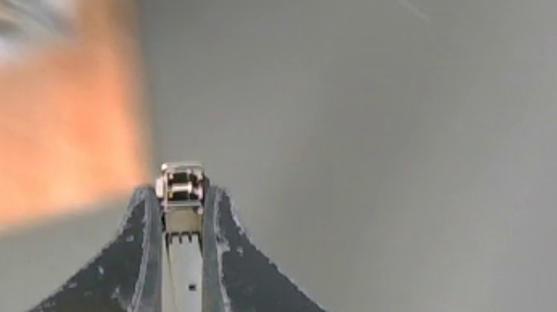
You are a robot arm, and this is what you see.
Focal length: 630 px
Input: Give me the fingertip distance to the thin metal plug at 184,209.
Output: roughly 0.4 in
